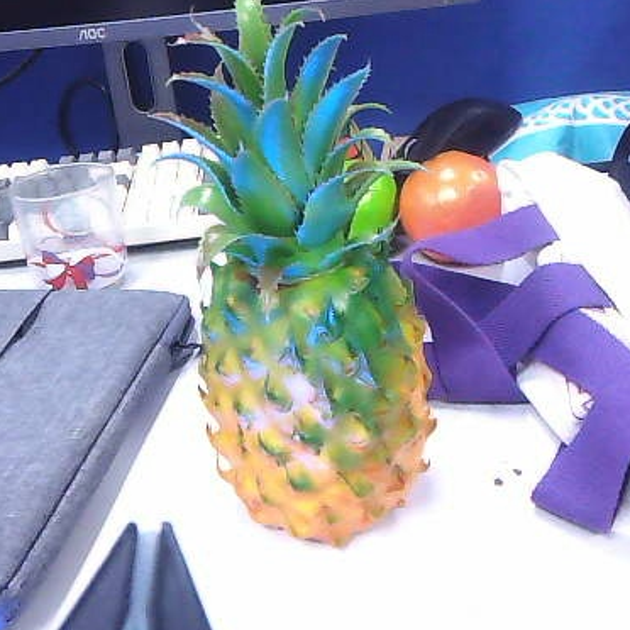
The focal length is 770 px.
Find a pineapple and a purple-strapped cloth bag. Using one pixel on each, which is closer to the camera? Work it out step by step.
Pineapple: pixel (317, 392), depth ≈ 29.4 cm
Purple-strapped cloth bag: pixel (593, 375), depth ≈ 33.8 cm
Compare the depths: 29.4 < 33.8
Closer to the camera: pineapple
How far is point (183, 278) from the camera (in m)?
0.59
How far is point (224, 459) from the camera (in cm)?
34.4
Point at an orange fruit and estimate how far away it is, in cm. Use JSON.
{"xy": [449, 193], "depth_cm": 51.5}
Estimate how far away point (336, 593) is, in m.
0.30
